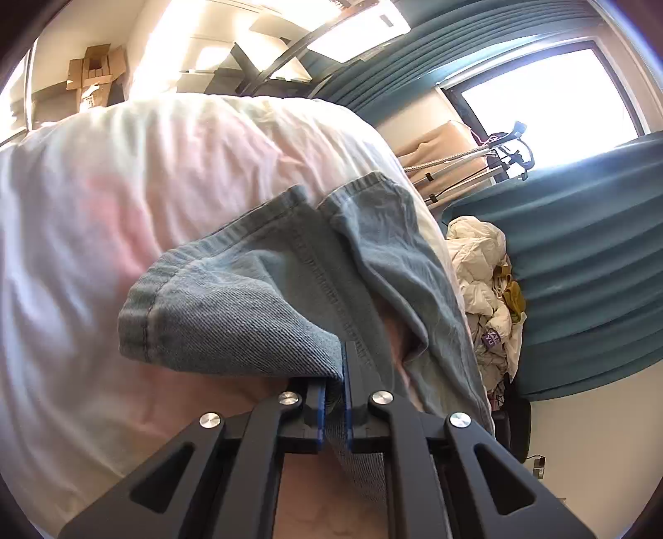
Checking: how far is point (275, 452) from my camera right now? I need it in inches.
2.2
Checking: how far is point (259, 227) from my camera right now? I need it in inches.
7.3
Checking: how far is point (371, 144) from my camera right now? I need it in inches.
15.8
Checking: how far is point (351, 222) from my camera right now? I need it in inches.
8.9
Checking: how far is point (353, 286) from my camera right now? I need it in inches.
8.9
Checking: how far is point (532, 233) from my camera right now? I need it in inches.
42.5
